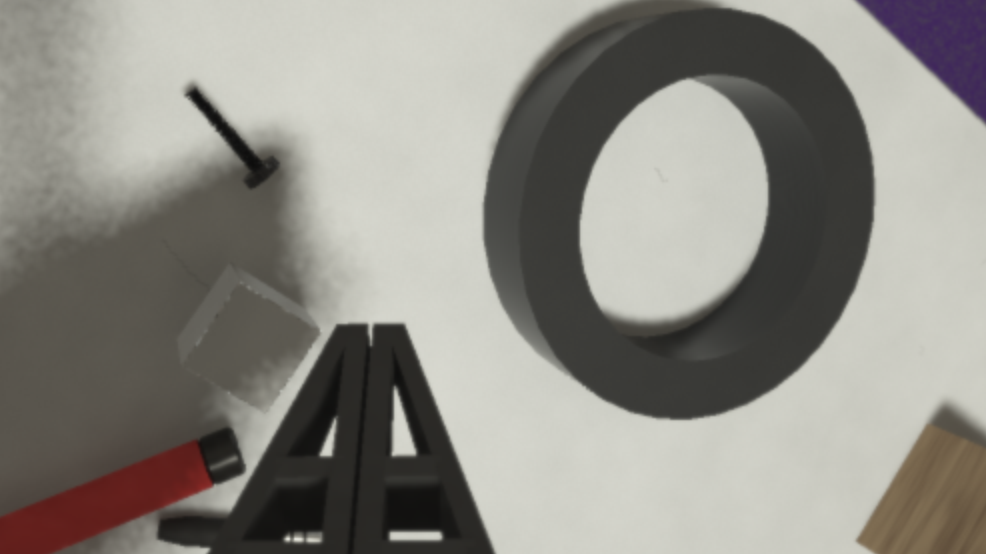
- L/R of the marker w.r.t. gripper: Left.
- jaw tips to the cube at (247, 339) forward along the gripper's pointing direction: 4.8 cm.
- the roll of tape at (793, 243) fingertip range: 16.8 cm.
- the cube at (247, 339) horizontal offset from tool tip: Left 3.3 cm.
- the marker depth along approach from the fingertips: 2.5 cm.
- axial distance tip to the bolt: 8.3 cm.
- fingertips to the plug at (203, 531) along approach axis: 3.2 cm.
- hand lateral shift for the plug at (203, 531): Left 4.8 cm.
